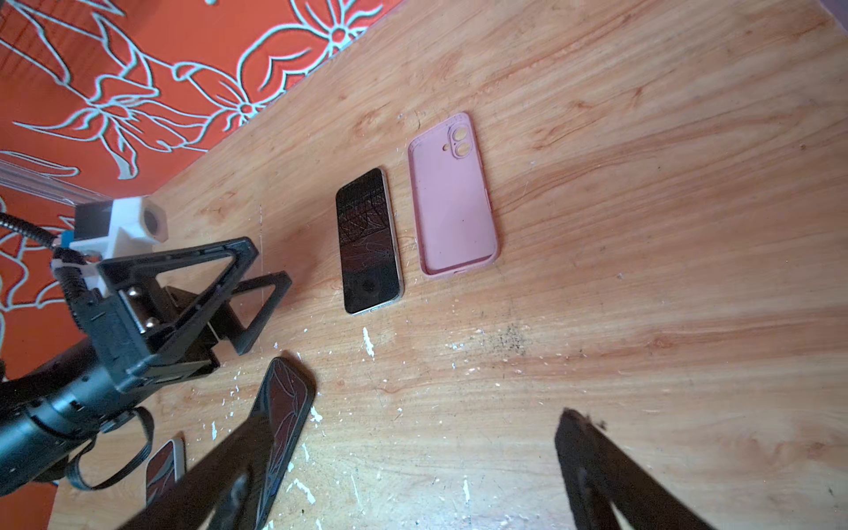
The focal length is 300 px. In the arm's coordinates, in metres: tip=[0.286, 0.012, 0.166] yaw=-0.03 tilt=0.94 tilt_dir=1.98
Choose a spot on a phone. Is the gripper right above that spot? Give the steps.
Phone: pixel (372, 280)
Spot straight below the gripper: (515, 394)
Offset right in the picture ≈ -0.129 m
Offset up in the picture ≈ 0.098 m
Picture right, in the arm's axes = (cos(yaw), sin(yaw)) = (cos(-0.03), sin(-0.03)) = (1.000, -0.030)
Picture up, in the arm's axes = (-sin(yaw), cos(yaw)) = (0.030, 1.000)
Move = offset right × picture right + offset up × picture up = -0.129 × (1.000, -0.030) + 0.098 × (0.030, 1.000) = (-0.126, 0.102) m
Target = tip + move = (0.286, 0.012) + (-0.126, 0.102) = (0.160, 0.114) m
Length of the move = √((-0.126)² + 0.102²) = 0.162 m
Lined up (within 0.02 m)? 0.162 ≥ 0.02, so no
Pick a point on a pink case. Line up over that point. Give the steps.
Pink case: pixel (455, 223)
Spot straight below the gripper: (515, 394)
Offset right in the picture ≈ -0.038 m
Offset up in the picture ≈ 0.137 m
Picture right, in the arm's axes = (cos(yaw), sin(yaw)) = (cos(-0.03), sin(-0.03)) = (1.000, -0.030)
Picture up, in the arm's axes = (-sin(yaw), cos(yaw)) = (0.030, 1.000)
Move = offset right × picture right + offset up × picture up = -0.038 × (1.000, -0.030) + 0.137 × (0.030, 1.000) = (-0.034, 0.138) m
Target = tip + move = (0.286, 0.012) + (-0.034, 0.138) = (0.252, 0.150) m
Length of the move = √((-0.034)² + 0.138²) = 0.142 m
Lined up before moving (within 0.02 m)? 0.142 ≥ 0.02, so no
